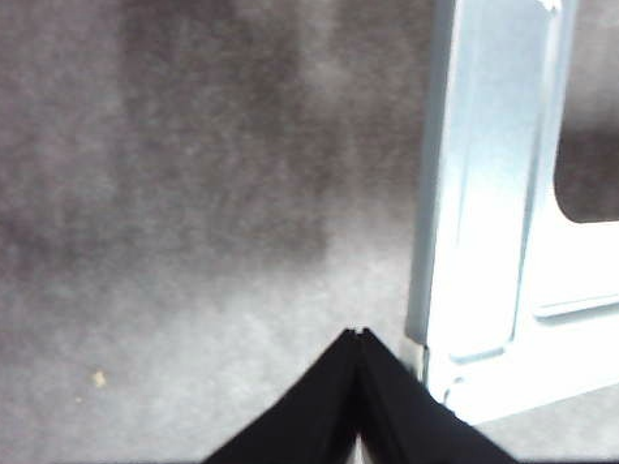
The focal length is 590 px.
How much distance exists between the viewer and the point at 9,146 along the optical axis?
0.12 meters

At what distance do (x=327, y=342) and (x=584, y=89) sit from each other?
114 millimetres

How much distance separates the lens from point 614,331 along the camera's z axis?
0.13 m

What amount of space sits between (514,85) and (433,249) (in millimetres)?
32

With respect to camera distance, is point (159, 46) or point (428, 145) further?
point (159, 46)

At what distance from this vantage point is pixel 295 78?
0.455 ft

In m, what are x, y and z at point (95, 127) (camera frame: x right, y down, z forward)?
(-0.043, -0.021, 0.123)

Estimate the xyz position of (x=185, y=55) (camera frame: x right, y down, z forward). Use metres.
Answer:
(-0.026, -0.037, 0.127)

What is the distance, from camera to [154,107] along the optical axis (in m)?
0.13

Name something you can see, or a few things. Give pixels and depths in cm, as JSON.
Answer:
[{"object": "open door", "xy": [490, 175], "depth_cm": 10.4}]

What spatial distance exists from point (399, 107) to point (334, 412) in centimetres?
8.8

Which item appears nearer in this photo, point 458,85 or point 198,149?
point 458,85

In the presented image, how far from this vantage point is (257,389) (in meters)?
0.16

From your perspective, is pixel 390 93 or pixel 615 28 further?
pixel 615 28

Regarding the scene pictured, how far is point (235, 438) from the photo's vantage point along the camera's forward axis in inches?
3.44

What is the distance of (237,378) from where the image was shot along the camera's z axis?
153 millimetres

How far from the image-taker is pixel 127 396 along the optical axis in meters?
0.14

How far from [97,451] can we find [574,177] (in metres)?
0.16
